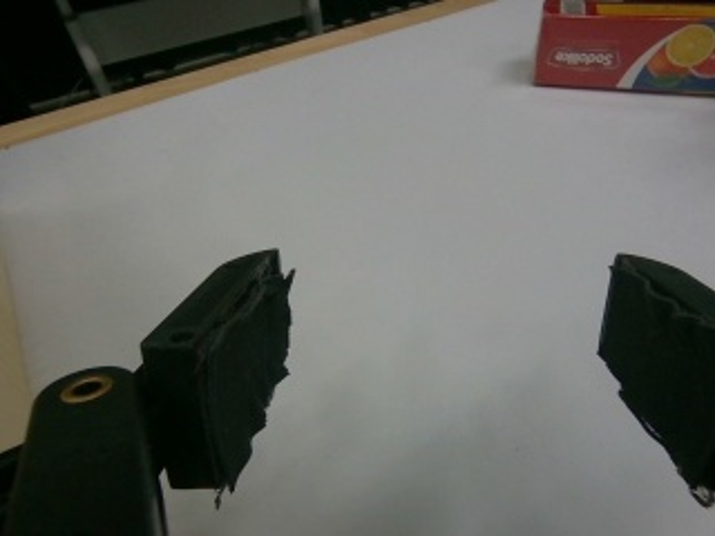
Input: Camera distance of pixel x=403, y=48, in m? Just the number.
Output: 0.463
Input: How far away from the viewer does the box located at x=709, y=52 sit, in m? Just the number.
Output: 0.324
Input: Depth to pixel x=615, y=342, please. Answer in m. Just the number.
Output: 0.091
